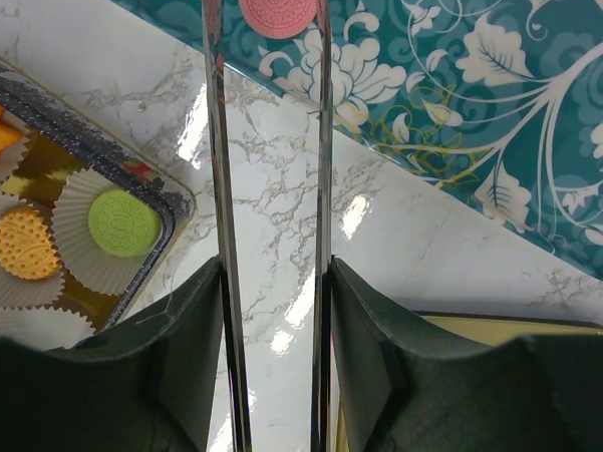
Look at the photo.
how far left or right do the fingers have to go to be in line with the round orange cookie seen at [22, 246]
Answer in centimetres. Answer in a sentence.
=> Lining my fingers up with the round orange cookie seen at [22, 246] takes a sideways move of 16.3 cm left.
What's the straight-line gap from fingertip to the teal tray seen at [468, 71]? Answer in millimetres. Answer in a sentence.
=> Measured from the fingertips, the teal tray seen at [468, 71] is 164 mm away.
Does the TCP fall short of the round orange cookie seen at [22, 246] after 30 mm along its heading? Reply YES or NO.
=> YES
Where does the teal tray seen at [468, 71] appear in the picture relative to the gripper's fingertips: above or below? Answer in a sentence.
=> In the picture, the teal tray seen at [468, 71] is above the gripper's fingertips.
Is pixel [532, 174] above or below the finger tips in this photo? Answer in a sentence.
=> Pixel [532, 174] appears above the finger tips in the photo.
